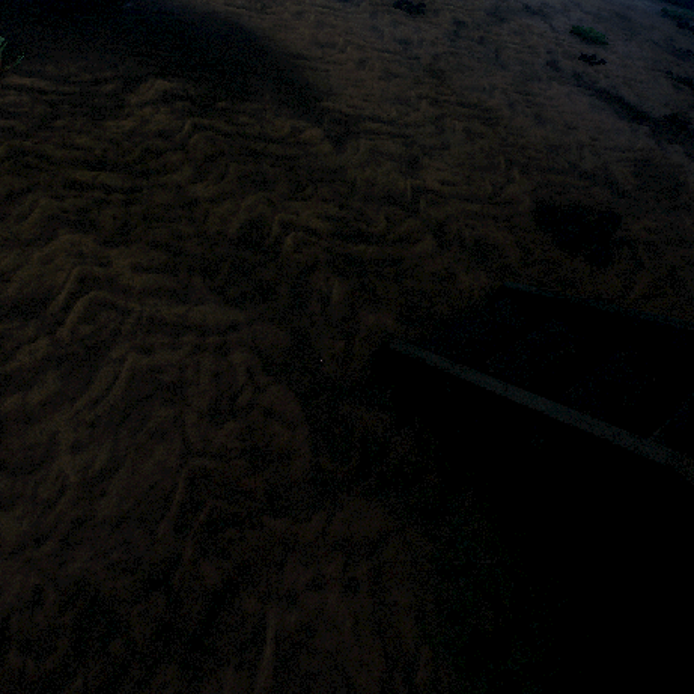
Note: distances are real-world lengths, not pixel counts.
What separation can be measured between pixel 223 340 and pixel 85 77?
10.2 feet

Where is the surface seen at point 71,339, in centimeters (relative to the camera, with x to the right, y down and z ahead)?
(-145, -5, 246)

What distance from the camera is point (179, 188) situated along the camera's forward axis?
343 centimetres

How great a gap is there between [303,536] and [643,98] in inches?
337

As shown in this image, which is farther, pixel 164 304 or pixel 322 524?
pixel 164 304

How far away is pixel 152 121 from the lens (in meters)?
3.82

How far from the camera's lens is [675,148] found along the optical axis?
20.2ft

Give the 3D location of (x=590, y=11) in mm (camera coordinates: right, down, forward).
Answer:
(5492, -7617, 10566)

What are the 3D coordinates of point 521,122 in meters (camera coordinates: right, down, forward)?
(2.08, -2.71, 5.68)

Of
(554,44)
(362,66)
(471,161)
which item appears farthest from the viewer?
(554,44)

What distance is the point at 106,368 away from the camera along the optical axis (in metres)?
2.44

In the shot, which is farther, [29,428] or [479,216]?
[479,216]

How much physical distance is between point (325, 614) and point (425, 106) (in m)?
5.07

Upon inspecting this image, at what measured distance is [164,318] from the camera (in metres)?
2.70

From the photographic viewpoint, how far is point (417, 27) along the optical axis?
7.00m

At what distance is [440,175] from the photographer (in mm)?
4442

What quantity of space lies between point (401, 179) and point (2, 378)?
11.0 ft

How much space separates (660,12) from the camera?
42.2 feet

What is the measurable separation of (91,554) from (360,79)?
5.35 meters

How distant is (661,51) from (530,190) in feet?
26.2

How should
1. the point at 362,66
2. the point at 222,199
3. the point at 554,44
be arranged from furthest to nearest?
1. the point at 554,44
2. the point at 362,66
3. the point at 222,199

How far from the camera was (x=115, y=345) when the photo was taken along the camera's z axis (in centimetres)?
254
